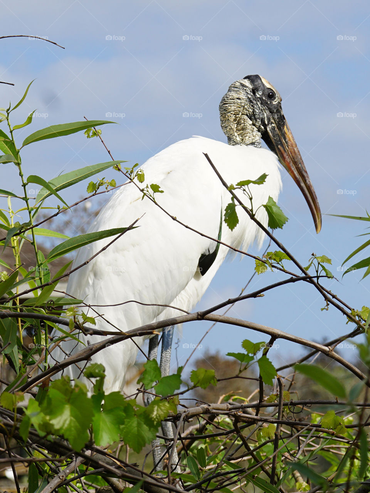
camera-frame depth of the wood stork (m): 1.34
